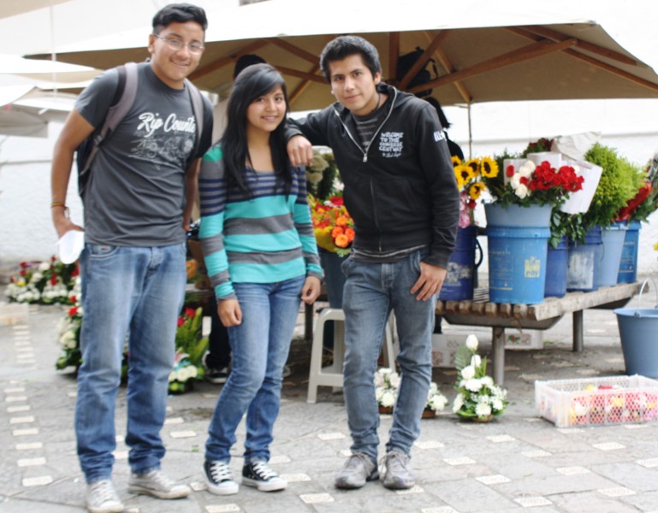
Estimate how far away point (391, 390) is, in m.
5.188
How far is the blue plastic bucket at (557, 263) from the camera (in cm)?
574.6
